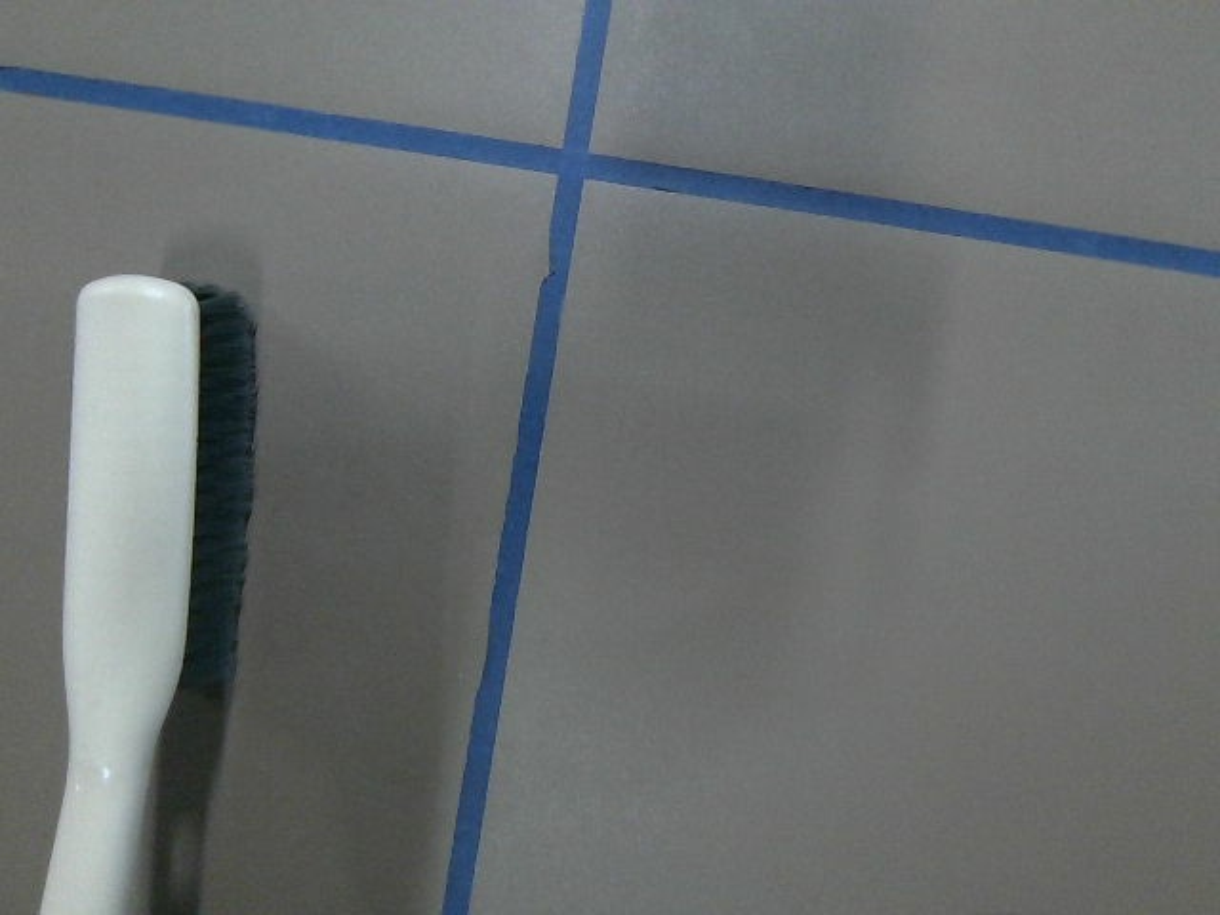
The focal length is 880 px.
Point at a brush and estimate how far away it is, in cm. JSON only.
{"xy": [162, 366], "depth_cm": 29.2}
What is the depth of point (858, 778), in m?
0.341
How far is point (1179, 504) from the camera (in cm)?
34.2
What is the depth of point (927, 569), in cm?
34.1
